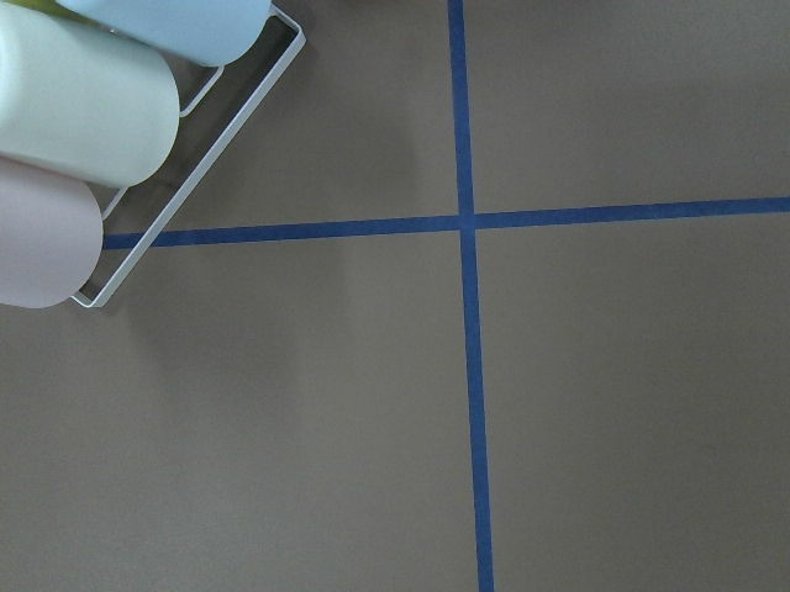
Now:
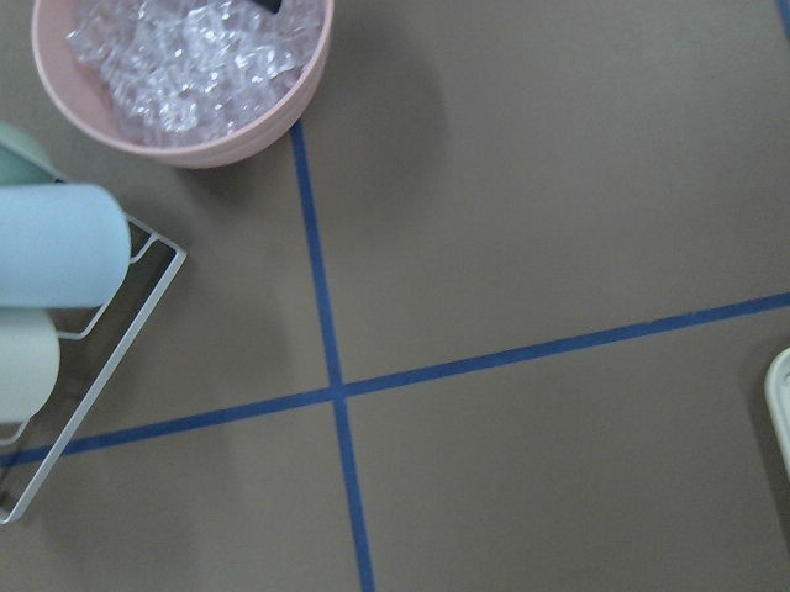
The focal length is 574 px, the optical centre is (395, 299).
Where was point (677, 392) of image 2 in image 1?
out of view
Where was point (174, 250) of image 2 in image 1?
[294, 31]
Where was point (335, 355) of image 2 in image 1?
[468, 180]
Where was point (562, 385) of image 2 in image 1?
[721, 251]
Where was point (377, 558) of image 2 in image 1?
[485, 403]
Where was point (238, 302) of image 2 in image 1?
[365, 103]
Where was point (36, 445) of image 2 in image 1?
[123, 232]
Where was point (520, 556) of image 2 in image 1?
[639, 425]
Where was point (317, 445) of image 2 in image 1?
[436, 277]
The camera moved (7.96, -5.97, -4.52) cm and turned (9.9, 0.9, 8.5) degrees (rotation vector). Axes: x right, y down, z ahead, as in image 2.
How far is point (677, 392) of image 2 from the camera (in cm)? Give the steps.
Same point in image 1: out of view, so can't triangulate
Depth: about 41.4 cm
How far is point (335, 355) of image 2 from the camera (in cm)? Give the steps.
Same point in image 1: (468, 180)
Lens distortion: small
Corrected for the turn = (468, 180) rotated by (-9.9, -0.9, -8.5) degrees = (447, 272)
Disparity in x = 447 - 335 = 112 px
Pixels from centre = 447 - 395 = 52 px
Depth = (focal length * move right - pixels from centre * move ahead) / disparity = (574 * 7.96 - 52 * (-4.52)) / 112 = (4569.04 - (-235.04)) / 112 = 4804.08 / 112 = 42.9 cm
